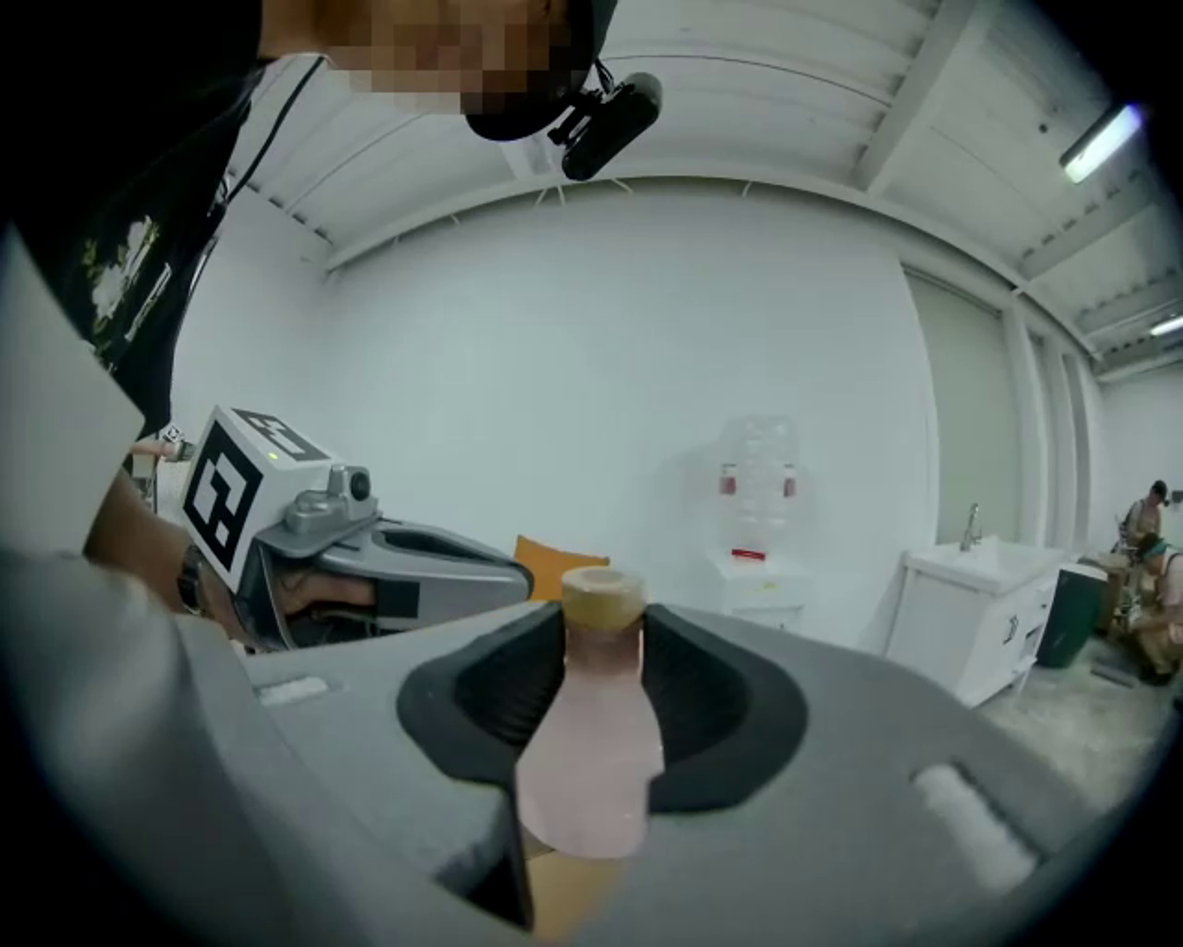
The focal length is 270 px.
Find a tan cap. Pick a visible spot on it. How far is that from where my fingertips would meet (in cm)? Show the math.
Where the fingertips would meet: at (575, 599), depth ≈ 10.7 cm
Tan cap: at (605, 600), depth ≈ 9.7 cm
Forward = object depth - fingertip depth = 9.7 - 10.7 = -1.0 cm
Right of the fingertips ≈ 1.2 cm
Down from the fingertips ≈ -0.4 cm
Total distance = sqrt(forward^2 + right^2 + down^2) = sqrt((-1.0)^2 + 1.2^2 + (-0.4)^2) = 1.6 cm
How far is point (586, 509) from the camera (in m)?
1.166
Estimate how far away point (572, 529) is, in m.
1.176
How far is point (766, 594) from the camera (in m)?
0.720
